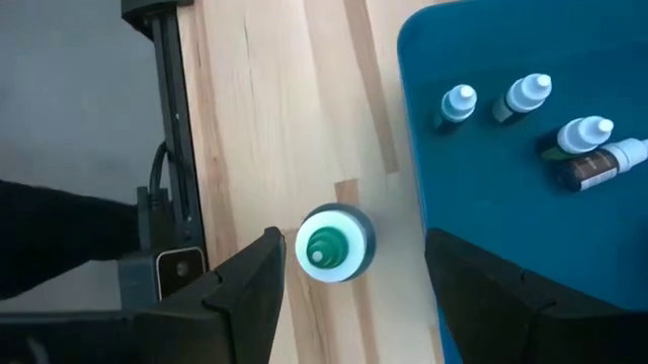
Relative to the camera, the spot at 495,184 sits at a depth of 20.5 cm.
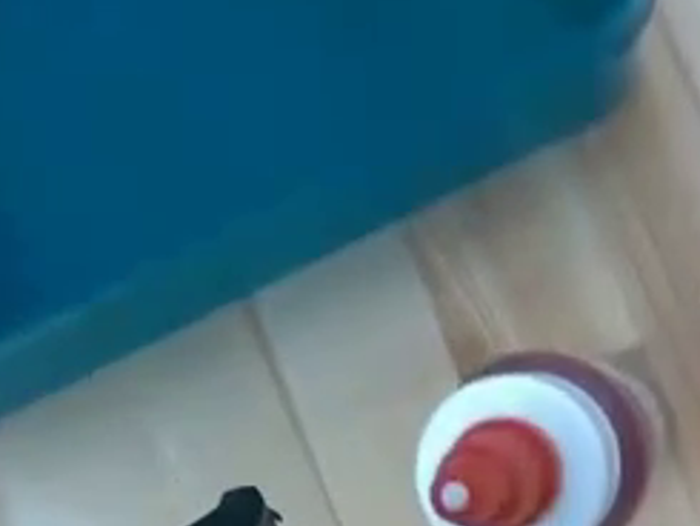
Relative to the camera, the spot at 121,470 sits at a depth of 25.8 cm.
